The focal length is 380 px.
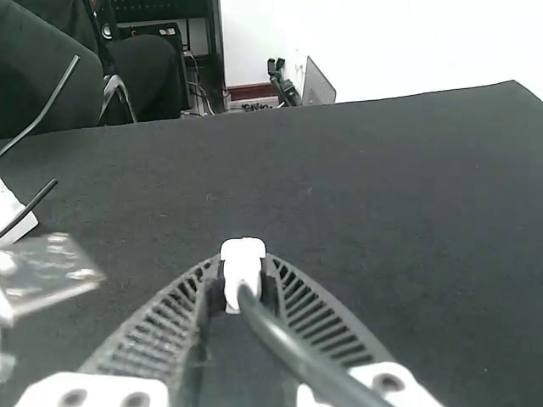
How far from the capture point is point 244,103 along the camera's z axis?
5.449ft

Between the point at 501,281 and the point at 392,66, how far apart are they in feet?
2.153

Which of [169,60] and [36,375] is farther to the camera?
[169,60]

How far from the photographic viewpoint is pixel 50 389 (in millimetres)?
73

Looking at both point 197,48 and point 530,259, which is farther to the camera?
point 197,48

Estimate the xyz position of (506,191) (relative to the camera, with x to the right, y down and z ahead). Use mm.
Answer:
(224, -7, 361)

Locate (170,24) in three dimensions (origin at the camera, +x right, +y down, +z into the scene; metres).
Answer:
(-0.381, -0.686, 1.522)

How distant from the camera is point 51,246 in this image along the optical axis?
0.549ft

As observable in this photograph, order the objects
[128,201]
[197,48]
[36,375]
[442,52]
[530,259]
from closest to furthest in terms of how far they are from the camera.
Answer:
[36,375] → [530,259] → [128,201] → [442,52] → [197,48]

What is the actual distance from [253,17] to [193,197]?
1351 millimetres

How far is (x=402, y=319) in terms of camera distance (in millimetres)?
279

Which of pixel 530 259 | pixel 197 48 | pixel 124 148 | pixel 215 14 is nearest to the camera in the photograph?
pixel 530 259

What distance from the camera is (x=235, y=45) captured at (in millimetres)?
1609

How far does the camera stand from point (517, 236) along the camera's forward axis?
32.6 centimetres

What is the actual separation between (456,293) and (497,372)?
0.059 metres

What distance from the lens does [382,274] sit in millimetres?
305

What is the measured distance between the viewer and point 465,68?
0.644 meters

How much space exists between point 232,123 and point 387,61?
0.566 m

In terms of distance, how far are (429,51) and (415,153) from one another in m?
0.427

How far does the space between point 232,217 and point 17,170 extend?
9.29 inches

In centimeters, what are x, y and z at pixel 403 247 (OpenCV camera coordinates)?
(11.4, 4.1, 32.2)

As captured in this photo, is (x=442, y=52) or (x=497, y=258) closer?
(x=497, y=258)

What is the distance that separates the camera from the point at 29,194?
37.5 cm
